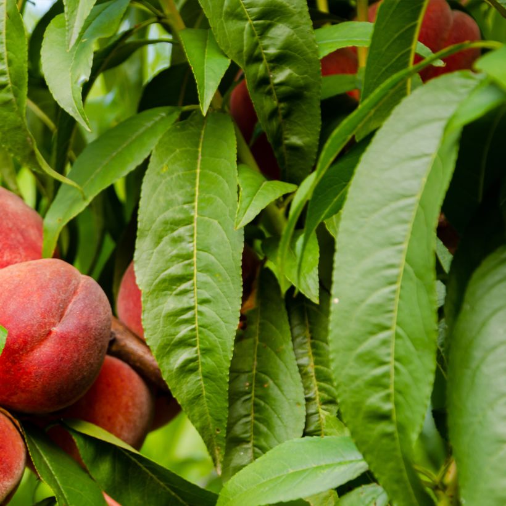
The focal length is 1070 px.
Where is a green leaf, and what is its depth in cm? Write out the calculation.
Position in the image: (192, 266)
Endpoints: (189, 118), (219, 468)
Size in the image = sqrt((219 - 189)**2 + (468 - 118)**2) = 351 px
True size ~ 14.4 cm
Depth = focal length * true size / size in the image = 1070 * 14.4 / 351 = 43.9 cm
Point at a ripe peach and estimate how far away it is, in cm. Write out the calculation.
Position in the image: (116, 403)
Endpoints: (92, 386), (150, 426)
Size in the image = sqrt((150 - 92)**2 + (426 - 386)**2) = 70 px
True size ~ 3.2 cm
Depth = focal length * true size / size in the image = 1070 * 3.2 / 70 = 48.9 cm
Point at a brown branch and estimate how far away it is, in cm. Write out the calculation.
Position in the image: (135, 354)
Endpoints: (111, 327), (168, 392)
Size in the image = sqrt((168 - 111)**2 + (392 - 327)**2) = 86 px
True size ~ 4.1 cm
Depth = focal length * true size / size in the image = 1070 * 4.1 / 86 = 51.0 cm
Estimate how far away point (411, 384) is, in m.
0.344
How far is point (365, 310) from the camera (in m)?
0.344
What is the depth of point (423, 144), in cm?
34.6
